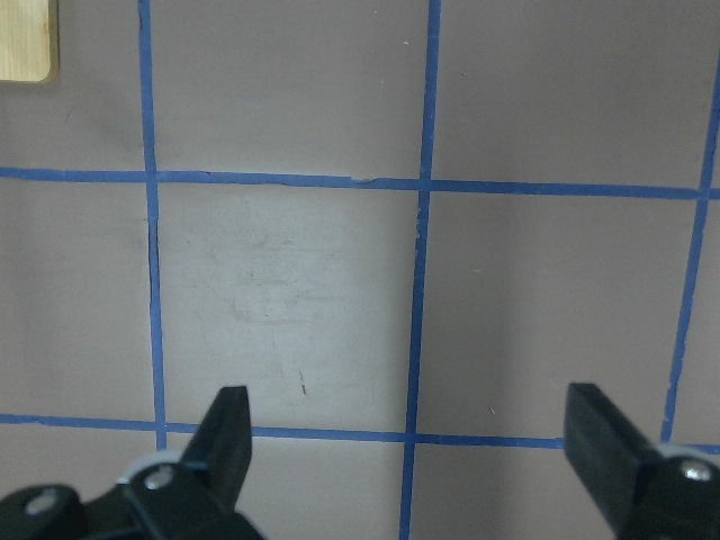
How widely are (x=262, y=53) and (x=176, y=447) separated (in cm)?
37.3

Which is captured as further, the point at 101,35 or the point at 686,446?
the point at 686,446

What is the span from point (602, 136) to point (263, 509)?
0.47m

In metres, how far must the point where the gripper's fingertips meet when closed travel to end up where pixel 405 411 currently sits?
0.35

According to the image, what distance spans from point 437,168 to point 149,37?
26.4cm

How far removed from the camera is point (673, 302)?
46.9cm

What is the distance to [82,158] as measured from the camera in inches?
17.99

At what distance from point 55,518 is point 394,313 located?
0.40 m

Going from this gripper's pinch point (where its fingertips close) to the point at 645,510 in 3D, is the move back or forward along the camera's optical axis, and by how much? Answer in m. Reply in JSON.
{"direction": "back", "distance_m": 0.074}

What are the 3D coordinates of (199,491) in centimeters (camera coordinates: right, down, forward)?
(-3.1, 4.1, 9.7)

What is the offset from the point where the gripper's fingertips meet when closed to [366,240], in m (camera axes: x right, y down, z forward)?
(-0.014, -0.063, 0.306)

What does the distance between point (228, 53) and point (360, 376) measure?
304mm

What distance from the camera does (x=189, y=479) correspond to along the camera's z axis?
100 millimetres

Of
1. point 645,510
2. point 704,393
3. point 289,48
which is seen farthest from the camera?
point 704,393

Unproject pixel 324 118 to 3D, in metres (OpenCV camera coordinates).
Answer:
(-0.038, -0.127, 0.446)

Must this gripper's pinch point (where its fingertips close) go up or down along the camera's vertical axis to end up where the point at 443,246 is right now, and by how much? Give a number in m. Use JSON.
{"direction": "up", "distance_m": 0.057}

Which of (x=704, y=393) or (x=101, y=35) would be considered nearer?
(x=101, y=35)

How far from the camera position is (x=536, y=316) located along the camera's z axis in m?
0.47

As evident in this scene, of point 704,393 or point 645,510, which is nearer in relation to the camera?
point 645,510

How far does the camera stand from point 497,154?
1.469 ft

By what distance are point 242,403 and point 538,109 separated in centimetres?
38.8

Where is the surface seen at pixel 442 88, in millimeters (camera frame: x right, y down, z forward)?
(61, -150, 438)

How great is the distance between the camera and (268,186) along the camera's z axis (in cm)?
45.8

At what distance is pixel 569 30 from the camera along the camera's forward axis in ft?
1.40

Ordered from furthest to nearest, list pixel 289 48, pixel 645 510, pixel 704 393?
pixel 704 393, pixel 289 48, pixel 645 510

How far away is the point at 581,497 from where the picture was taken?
1.671 feet

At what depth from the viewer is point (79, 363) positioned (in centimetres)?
49.5
